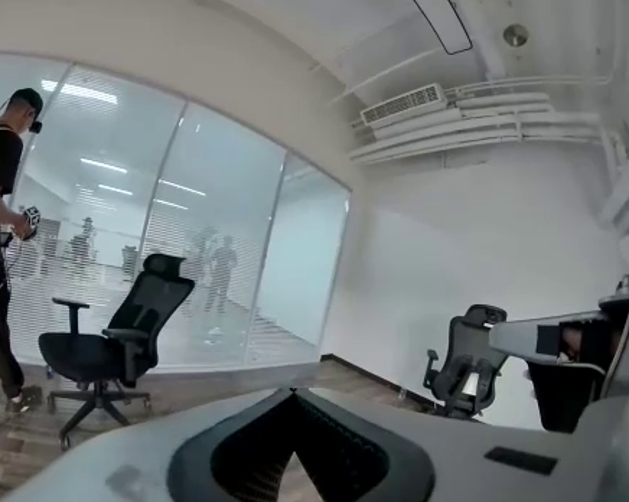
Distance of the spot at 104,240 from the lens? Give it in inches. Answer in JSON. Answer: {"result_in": 45.5}
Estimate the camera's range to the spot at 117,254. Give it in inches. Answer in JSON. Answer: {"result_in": 48.0}
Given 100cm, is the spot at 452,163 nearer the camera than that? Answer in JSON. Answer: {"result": false}
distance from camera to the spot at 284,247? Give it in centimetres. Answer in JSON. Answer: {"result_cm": 224.2}
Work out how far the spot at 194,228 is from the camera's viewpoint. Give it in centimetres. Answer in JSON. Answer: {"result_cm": 162.2}
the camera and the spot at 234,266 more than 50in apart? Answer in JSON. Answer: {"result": true}
